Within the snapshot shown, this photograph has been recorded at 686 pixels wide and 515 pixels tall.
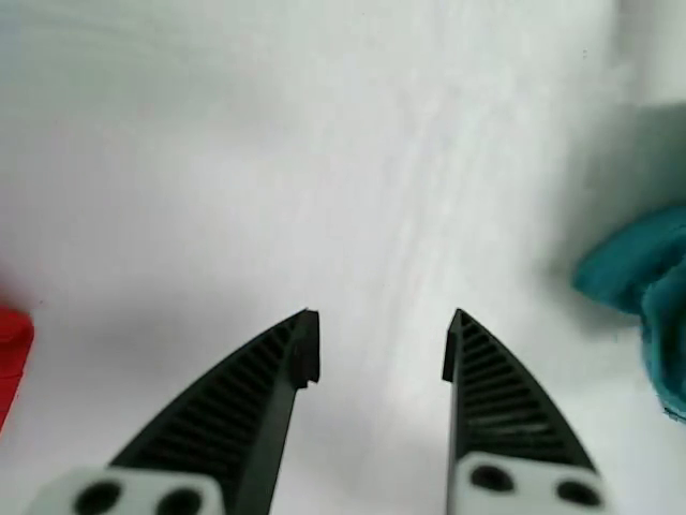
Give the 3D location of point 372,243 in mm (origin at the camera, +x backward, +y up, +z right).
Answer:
(-208, 6, 13)

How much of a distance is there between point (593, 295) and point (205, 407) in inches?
6.77

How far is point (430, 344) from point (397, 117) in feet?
0.336

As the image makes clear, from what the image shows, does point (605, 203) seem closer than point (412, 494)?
Yes

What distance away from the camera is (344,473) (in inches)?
9.80

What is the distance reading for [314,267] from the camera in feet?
0.697

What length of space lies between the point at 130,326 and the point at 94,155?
0.078m

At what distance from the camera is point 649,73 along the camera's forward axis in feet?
0.601

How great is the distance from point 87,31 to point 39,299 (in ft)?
0.391

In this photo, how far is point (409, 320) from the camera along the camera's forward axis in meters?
0.219

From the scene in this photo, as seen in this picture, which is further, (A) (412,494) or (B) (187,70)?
(A) (412,494)

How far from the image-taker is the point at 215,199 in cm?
20.4

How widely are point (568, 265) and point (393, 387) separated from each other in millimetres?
96

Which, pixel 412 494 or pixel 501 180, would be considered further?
pixel 412 494

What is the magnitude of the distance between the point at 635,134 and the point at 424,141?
82 millimetres

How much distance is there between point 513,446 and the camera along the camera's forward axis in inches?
3.30

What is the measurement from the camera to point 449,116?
190mm

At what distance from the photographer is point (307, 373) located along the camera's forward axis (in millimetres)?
123

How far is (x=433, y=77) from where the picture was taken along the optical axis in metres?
0.186

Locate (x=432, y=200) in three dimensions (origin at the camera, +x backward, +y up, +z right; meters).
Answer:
(-0.201, 0.024, 0.037)

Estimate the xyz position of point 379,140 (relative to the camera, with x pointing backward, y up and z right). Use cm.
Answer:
(-19.4, 4.7, 1.5)
